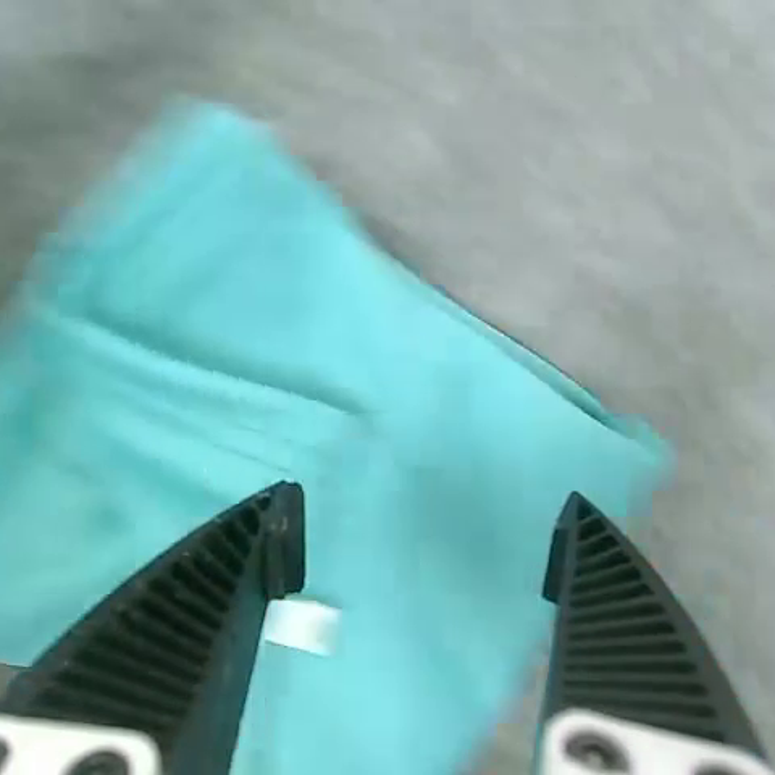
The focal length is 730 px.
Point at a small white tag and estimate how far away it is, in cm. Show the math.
Location: (304, 625)
Edge pixels: (295, 648), (307, 601)
Size in pixels = sqrt((307 - 295)^2 + (648 - 601)^2) = 49 px
Actual size ≈ 1.4 cm
Distance from the camera = focal length * actual size / size in pixels = 730 * 1.4 / 49 = 20.9 cm
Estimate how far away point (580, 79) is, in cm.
21.7
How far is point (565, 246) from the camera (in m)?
0.22
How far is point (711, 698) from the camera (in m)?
0.08
